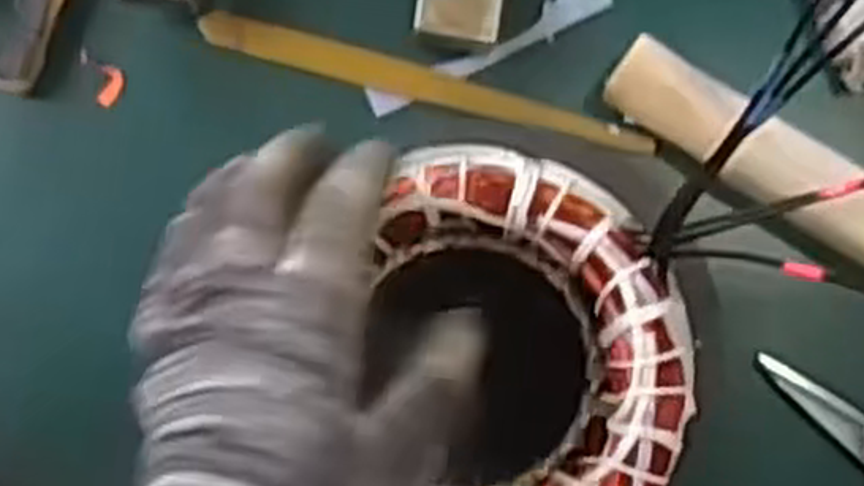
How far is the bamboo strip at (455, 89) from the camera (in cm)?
57.7
